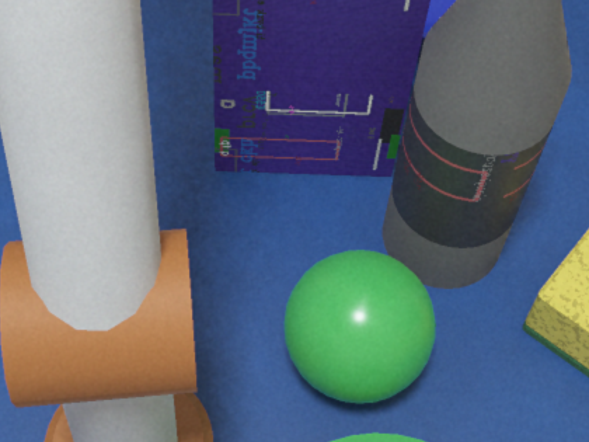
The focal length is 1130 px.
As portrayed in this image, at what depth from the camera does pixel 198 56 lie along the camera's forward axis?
617 millimetres

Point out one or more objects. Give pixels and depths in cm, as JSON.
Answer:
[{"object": "box", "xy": [319, 10], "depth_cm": 47.3}, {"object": "bottle", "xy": [490, 83], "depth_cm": 42.3}]

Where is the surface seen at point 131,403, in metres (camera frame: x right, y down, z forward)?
(-0.055, 0.061, 0.384)

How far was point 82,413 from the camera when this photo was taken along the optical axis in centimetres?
39.1

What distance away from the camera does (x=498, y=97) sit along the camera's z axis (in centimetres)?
42.6

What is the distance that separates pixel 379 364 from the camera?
18.54 inches

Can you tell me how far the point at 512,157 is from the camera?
456 millimetres

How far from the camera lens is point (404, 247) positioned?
0.537m

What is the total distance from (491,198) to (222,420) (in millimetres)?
155

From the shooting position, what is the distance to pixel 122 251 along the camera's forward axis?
324 mm

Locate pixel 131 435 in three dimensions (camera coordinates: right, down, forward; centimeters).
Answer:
(-5.8, 7.6, 40.7)

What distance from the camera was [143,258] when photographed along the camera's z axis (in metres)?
0.334
